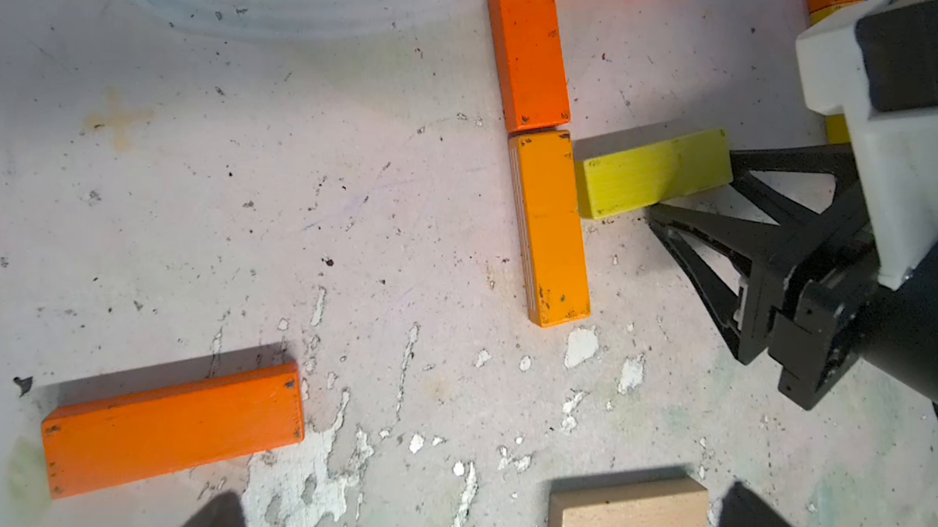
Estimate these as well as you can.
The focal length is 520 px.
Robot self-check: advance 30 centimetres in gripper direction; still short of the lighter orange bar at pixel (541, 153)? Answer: no
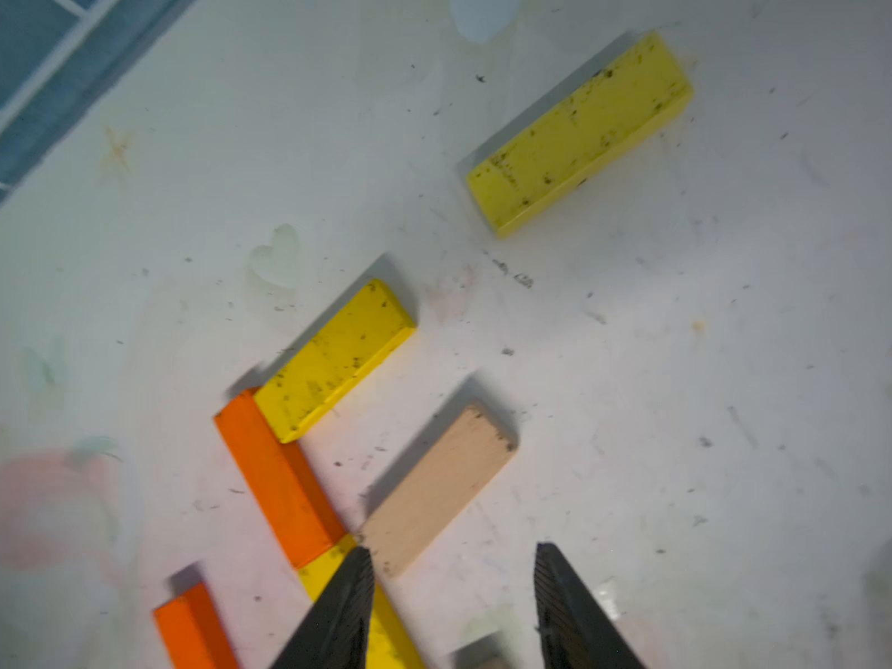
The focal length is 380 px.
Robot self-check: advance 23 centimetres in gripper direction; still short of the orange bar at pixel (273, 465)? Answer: no
